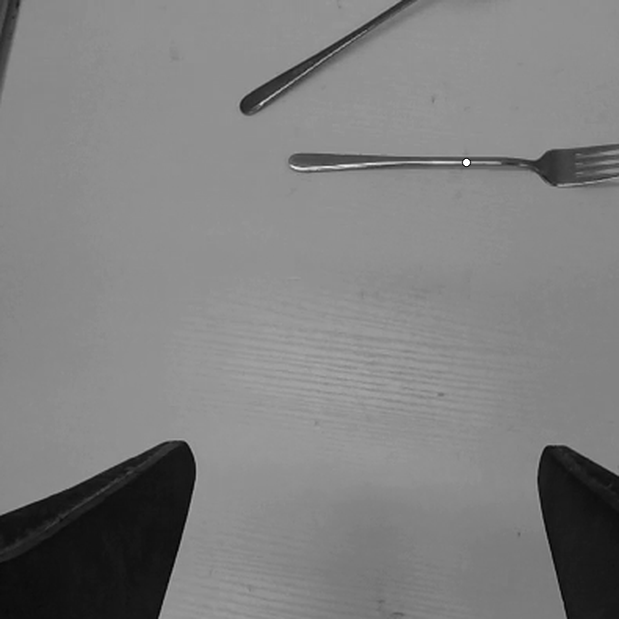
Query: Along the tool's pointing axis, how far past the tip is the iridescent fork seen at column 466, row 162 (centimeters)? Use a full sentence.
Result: The along-axis distance from the fingertips to the iridescent fork seen at column 466, row 162 works out to 26.2cm.
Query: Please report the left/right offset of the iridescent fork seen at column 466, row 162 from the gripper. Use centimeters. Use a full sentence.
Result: Laterally, the iridescent fork seen at column 466, row 162 lies away from the gripper tips by 5.2cm right.
